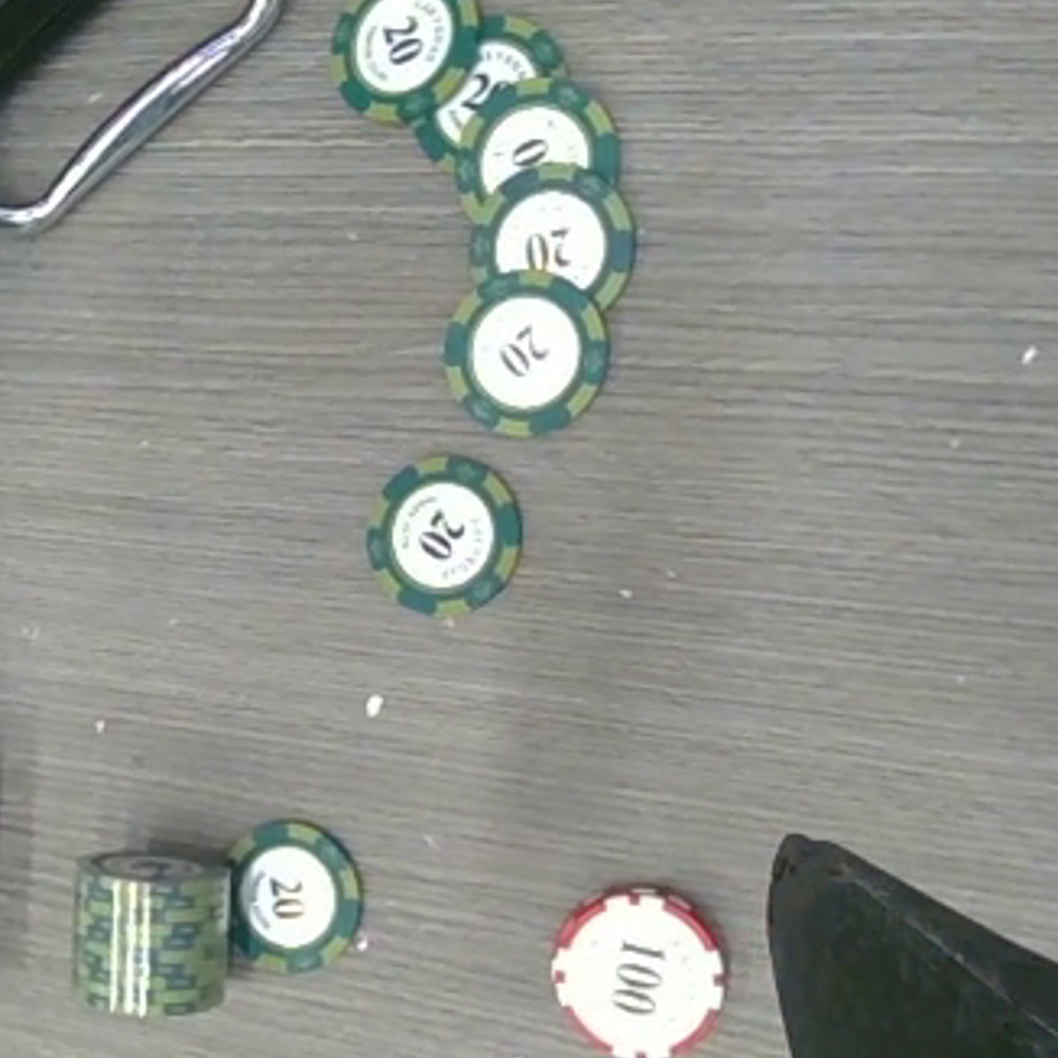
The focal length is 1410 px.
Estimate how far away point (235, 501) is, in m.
0.374
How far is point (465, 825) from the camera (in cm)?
35.7
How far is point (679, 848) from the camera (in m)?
0.340
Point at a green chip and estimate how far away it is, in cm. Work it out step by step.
Location: (527, 332)
Edges: (446, 355), (608, 355)
Apparent span = 608 - 446 = 162 px
Physical span ≈ 4.0 cm
Depth = focal length × physical span / apparent span = 1410 × 4.0 / 162 = 34.8 cm
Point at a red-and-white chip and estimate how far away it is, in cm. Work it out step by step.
Location: (634, 949)
Edges: (553, 973), (725, 973)
Apparent span = 725 - 553 = 172 px
Physical span ≈ 4.1 cm
Depth = focal length × physical span / apparent span = 1410 × 4.1 / 172 = 33.6 cm
